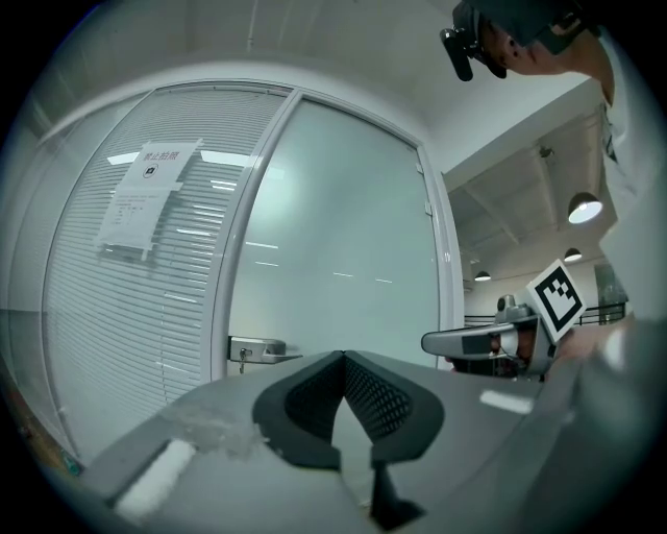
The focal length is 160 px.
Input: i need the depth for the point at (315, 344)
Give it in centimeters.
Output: About 47.0cm.
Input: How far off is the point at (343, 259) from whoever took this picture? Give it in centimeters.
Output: Somewhere near 55.5cm.
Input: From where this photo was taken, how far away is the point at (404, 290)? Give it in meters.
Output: Its depth is about 0.624m.
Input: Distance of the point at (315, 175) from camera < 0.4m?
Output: No.
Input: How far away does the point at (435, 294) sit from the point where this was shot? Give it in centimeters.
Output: 68.5cm from the camera.
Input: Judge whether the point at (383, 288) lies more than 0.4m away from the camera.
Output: Yes.
